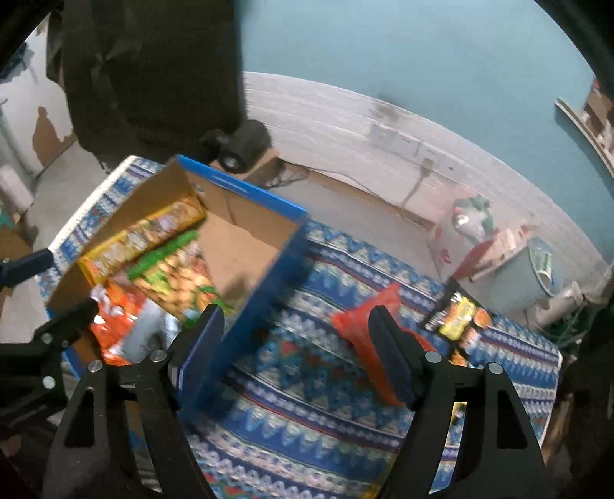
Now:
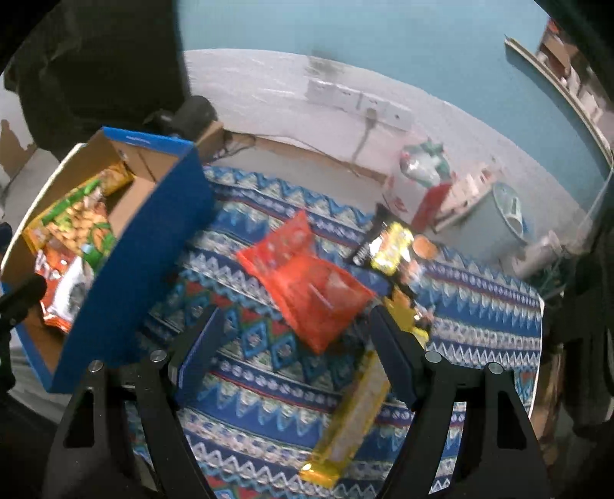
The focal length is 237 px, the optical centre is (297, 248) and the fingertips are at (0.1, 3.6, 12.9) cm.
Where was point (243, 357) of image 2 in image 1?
[329, 408]
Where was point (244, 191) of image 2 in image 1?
[335, 253]
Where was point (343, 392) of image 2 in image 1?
[404, 434]
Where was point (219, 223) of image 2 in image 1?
[312, 284]
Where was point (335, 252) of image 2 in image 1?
[410, 317]
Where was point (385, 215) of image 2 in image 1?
[454, 287]
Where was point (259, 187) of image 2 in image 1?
[349, 251]
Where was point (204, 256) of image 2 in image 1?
[299, 317]
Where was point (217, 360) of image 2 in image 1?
[306, 412]
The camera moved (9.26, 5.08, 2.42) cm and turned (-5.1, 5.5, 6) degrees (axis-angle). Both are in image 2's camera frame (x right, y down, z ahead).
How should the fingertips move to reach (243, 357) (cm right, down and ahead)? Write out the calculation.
Match in image 1: (329, 408)
Lens distortion: too large to triangulate
Depth ≈ 23.4 cm
Right of the camera ≈ -5.9 cm
Down from the camera ≈ 11.8 cm
Offset = (right, down, depth) − fingertips = (-5.9, 11.8, 23.4) − (0.1, 3.6, 12.9) = (-6.0, 8.2, 10.5) cm
If I closed now, would that point be between the fingertips? no
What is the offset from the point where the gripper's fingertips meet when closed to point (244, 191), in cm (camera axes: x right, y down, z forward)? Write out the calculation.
Match in image 1: (335, 253)
Lens distortion: small
Without the rotation = (335, 253) rotated by (5.1, -5.5, -6) degrees = (311, 229)
Shift in x = 311 − 244 = 67 px
Pixels from centre = 311 − 297 = 14 px
Depth = (focal length × move right − pixels from centre × move ahead) / shift = (237 × 9.26 − 14 × 2.42) / 67 = (2194.62 − 33.88) / 67 = 2160.74 / 67 = 32.2 cm
Right of the camera ≈ -7.5 cm
Down from the camera ≈ -8.1 cm
Offset = (right, down, depth) − fingertips = (-7.5, -8.1, 32.2) − (0.1, 3.6, 12.9) = (-7.6, -11.7, 19.3) cm
If I closed now, would that point be between the fingertips? no
